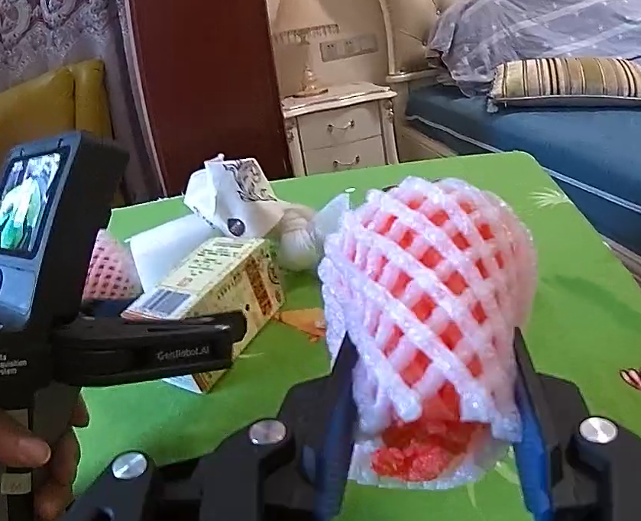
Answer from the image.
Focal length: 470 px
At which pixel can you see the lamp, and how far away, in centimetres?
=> (303, 13), 172 cm
